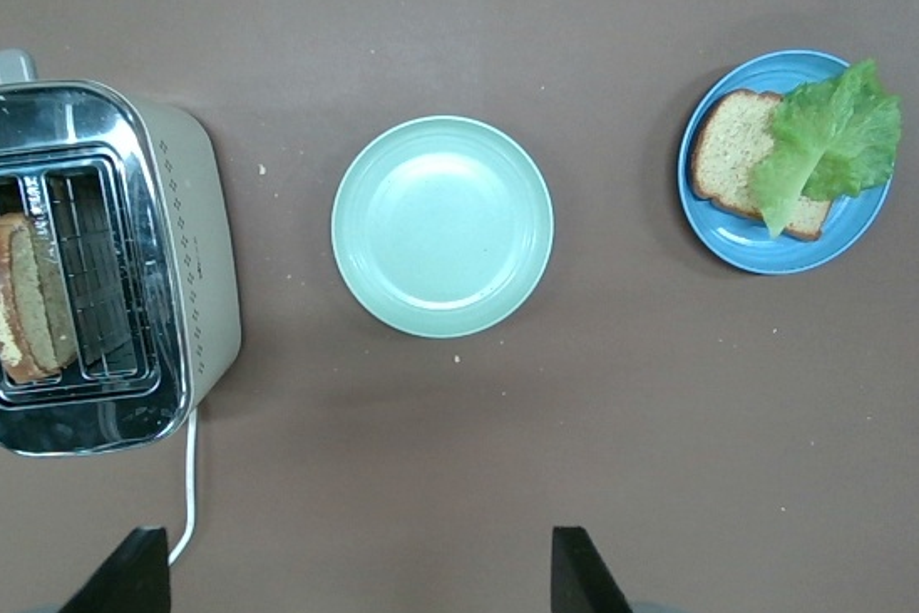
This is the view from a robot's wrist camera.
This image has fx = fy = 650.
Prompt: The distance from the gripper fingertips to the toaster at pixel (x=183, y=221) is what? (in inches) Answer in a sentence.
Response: The separation between the fingertips and the toaster at pixel (x=183, y=221) measures 13.6 in.

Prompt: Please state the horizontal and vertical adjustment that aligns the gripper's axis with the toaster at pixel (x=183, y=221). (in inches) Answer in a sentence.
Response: The sideways and vertical offset from the gripper's axis to the toaster at pixel (x=183, y=221) is 5.8 in left and 3.5 in up.

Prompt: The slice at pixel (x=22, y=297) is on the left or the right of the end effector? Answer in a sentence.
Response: From the hand's current position, the slice at pixel (x=22, y=297) is to the left.

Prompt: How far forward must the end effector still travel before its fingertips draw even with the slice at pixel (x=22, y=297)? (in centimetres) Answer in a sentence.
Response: The approach depth from the fingertips to the slice at pixel (x=22, y=297) is about 22.9 cm.

